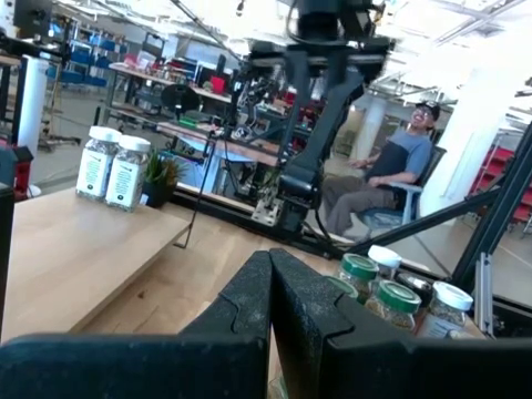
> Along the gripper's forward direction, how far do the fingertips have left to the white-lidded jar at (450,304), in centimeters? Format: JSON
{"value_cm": 25.4}
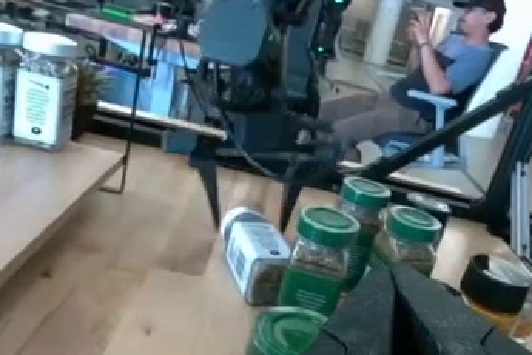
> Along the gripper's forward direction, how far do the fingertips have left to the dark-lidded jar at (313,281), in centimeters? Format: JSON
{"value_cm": 21.8}
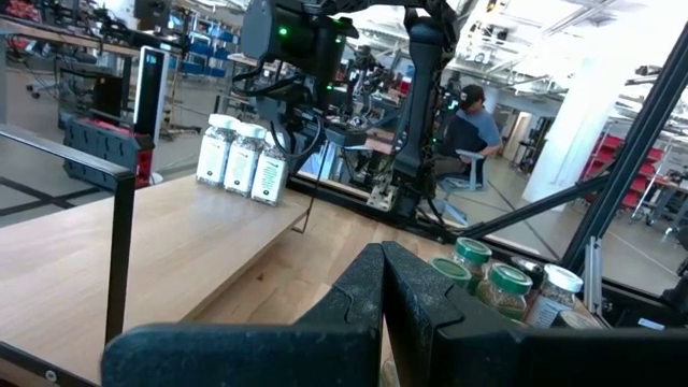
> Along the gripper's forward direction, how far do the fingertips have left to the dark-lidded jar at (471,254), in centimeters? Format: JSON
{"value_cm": 27.3}
